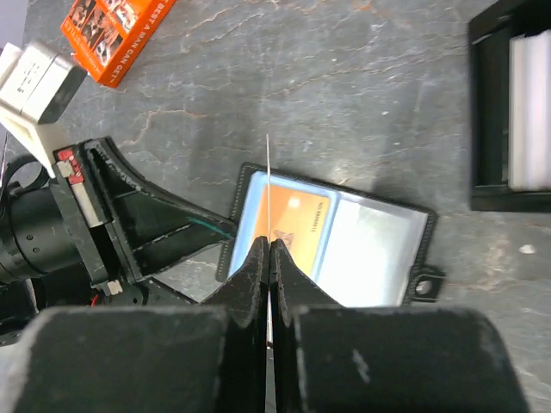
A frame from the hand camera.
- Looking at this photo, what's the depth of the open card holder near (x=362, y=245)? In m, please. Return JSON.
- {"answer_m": 0.269}
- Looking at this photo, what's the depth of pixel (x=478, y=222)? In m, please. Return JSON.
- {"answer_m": 0.235}
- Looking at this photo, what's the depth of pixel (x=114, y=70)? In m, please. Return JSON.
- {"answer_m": 0.373}
